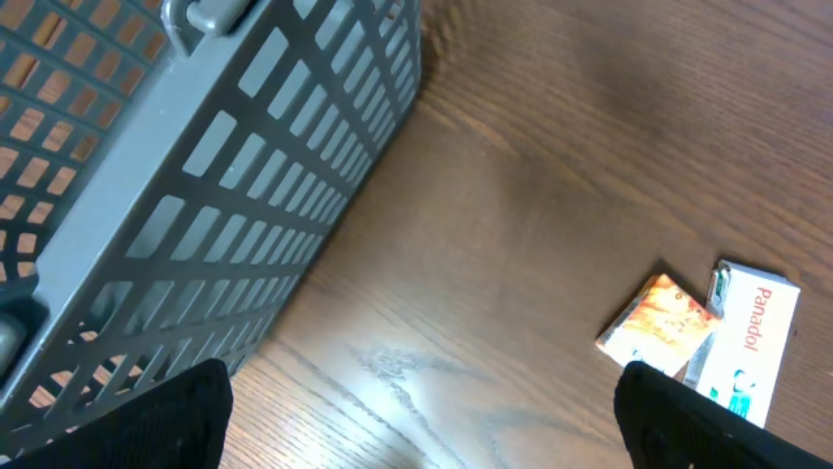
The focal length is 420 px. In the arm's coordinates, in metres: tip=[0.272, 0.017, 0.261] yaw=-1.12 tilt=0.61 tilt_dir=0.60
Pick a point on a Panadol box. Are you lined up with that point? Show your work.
Panadol box: at (752, 297)
Spot straight below the gripper: (451, 321)
Offset right in the picture: about 0.235 m
Offset up in the picture: about 0.023 m
Picture right, in the arm's axes = (cos(yaw), sin(yaw)) = (cos(-1.12), sin(-1.12)) = (0.436, -0.900)
Picture up, in the arm's axes = (-sin(yaw), cos(yaw)) = (0.900, 0.436)
Move = offset right * picture right + offset up * picture up = 0.235 * (0.436, -0.900) + 0.023 * (0.900, 0.436) = (0.123, -0.201) m
Goal = tip + move = (0.272, 0.017) + (0.123, -0.201) = (0.395, -0.184) m
Length of the move = sqrt(0.123^2 + (-0.201)^2) = 0.236 m
Lined up (within 0.02 m)? 0.236 >= 0.02, so no
